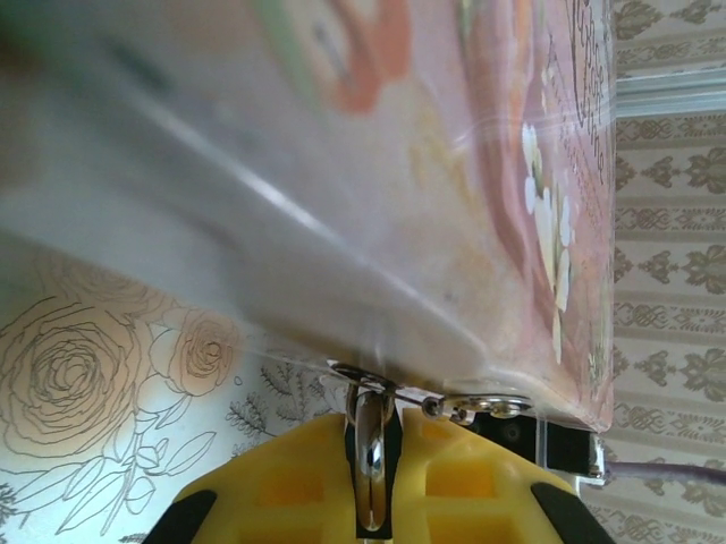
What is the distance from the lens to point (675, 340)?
1.957 feet

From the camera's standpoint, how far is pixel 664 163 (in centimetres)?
64.0

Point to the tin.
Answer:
[454,170]

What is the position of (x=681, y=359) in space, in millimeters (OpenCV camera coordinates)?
(424, 118, 590)

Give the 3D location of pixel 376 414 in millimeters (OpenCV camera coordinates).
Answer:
(2, 24, 75)

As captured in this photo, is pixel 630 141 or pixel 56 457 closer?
pixel 56 457

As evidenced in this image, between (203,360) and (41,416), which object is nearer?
(41,416)

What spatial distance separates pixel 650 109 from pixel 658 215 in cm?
16.4

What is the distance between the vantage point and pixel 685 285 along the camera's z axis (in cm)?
60.4

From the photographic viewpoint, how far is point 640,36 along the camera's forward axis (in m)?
0.563

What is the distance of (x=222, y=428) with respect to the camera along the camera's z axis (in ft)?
0.491

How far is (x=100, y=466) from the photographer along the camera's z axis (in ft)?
0.359

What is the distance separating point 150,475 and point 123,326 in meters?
0.044

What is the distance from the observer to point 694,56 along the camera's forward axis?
1.920ft

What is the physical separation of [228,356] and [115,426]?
0.043 metres

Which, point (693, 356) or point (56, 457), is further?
point (693, 356)

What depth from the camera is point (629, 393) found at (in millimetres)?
606

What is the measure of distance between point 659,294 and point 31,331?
0.709 metres
